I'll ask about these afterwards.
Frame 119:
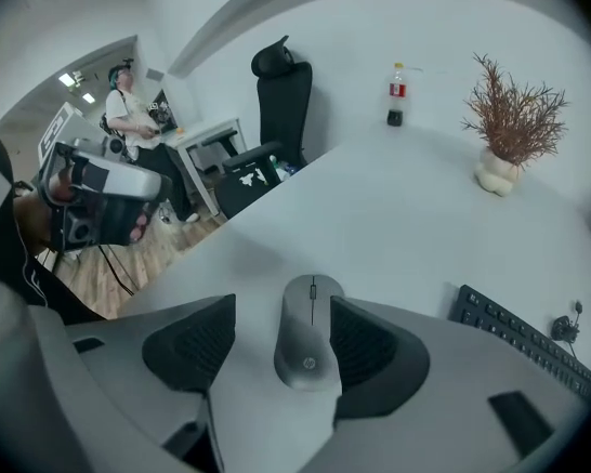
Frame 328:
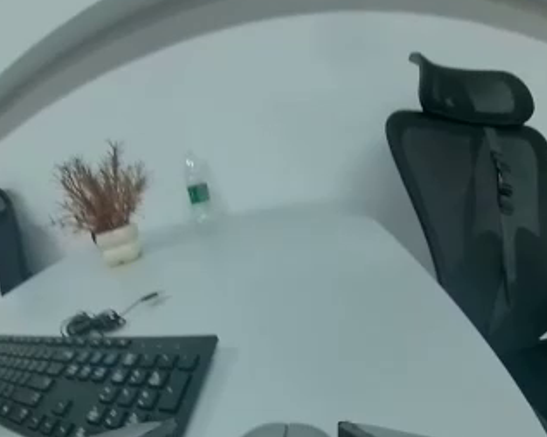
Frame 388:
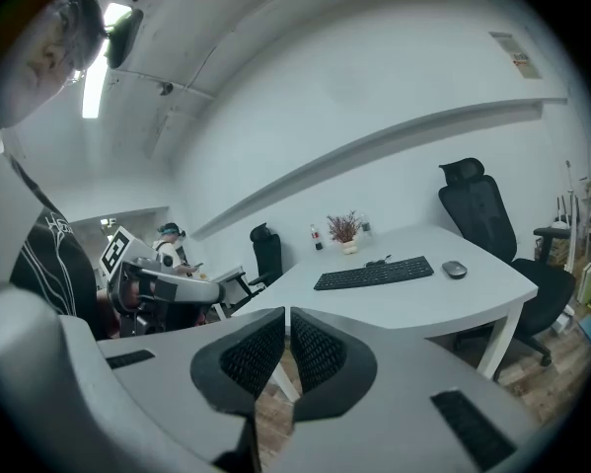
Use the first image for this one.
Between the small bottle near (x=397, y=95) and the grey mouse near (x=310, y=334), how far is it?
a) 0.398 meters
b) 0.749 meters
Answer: b) 0.749 meters
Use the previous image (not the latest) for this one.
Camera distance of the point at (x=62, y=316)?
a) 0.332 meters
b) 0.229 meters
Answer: a) 0.332 meters
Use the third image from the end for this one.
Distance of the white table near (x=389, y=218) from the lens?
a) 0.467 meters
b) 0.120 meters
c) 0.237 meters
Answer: c) 0.237 meters
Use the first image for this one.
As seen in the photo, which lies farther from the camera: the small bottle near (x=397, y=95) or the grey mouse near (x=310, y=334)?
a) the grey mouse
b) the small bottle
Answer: b) the small bottle
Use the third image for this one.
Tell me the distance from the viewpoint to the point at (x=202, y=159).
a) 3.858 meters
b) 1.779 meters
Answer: b) 1.779 meters
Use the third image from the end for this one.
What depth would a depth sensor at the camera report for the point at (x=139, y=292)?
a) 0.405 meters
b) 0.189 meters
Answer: b) 0.189 meters
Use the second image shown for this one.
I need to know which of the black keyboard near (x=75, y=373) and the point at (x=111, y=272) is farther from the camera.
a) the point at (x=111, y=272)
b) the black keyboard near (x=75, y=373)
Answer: a) the point at (x=111, y=272)
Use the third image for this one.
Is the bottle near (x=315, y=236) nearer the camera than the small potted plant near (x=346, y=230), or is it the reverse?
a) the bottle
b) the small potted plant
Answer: b) the small potted plant
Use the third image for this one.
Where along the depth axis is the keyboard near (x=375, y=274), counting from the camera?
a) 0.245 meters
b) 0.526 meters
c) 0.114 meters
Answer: b) 0.526 meters
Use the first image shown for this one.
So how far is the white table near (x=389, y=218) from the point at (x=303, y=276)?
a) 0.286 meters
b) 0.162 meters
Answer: b) 0.162 meters
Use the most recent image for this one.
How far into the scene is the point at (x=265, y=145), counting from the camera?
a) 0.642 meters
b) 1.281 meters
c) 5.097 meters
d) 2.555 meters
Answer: b) 1.281 meters
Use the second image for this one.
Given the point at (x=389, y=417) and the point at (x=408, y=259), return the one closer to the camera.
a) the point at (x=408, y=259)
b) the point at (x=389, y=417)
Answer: b) the point at (x=389, y=417)
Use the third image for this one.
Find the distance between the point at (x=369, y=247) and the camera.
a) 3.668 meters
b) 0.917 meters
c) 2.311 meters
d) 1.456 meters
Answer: b) 0.917 meters
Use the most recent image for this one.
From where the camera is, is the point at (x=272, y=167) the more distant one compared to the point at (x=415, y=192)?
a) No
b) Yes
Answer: b) Yes
